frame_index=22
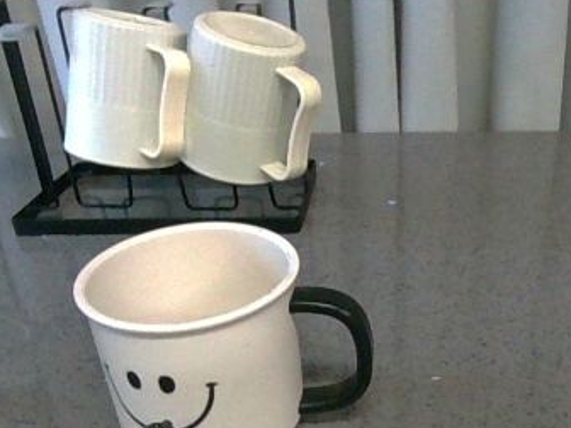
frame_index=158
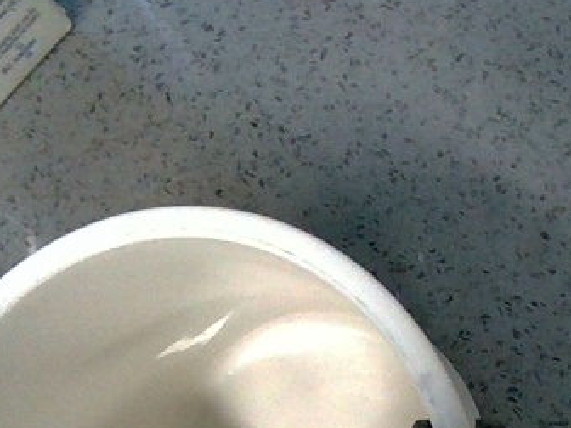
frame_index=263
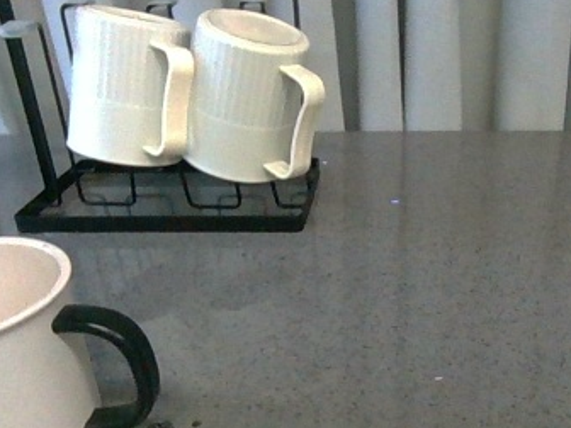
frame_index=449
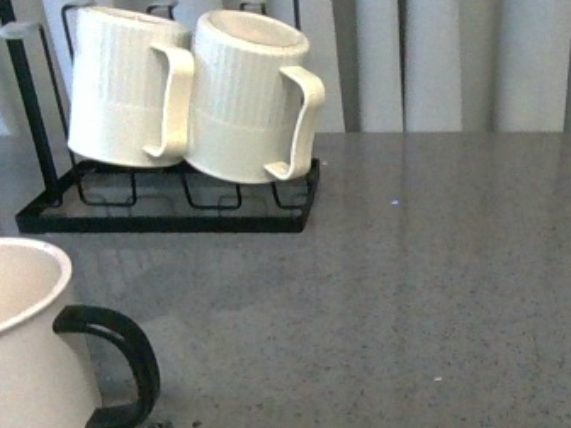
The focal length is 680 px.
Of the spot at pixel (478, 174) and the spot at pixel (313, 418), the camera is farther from the spot at pixel (478, 174).
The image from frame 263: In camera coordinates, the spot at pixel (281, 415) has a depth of 0.33 metres.
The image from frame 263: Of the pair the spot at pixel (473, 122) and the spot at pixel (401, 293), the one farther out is the spot at pixel (473, 122).
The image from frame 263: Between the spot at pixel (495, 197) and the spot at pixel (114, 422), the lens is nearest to the spot at pixel (114, 422).
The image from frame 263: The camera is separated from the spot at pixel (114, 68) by 0.48 metres.
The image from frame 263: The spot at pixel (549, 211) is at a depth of 0.53 metres.
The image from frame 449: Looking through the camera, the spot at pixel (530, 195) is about 0.57 metres away.
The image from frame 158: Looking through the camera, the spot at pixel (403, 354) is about 0.09 metres away.
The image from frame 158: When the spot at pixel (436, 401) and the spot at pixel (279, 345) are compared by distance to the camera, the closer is the spot at pixel (436, 401).
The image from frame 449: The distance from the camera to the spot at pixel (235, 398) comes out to 0.35 metres.
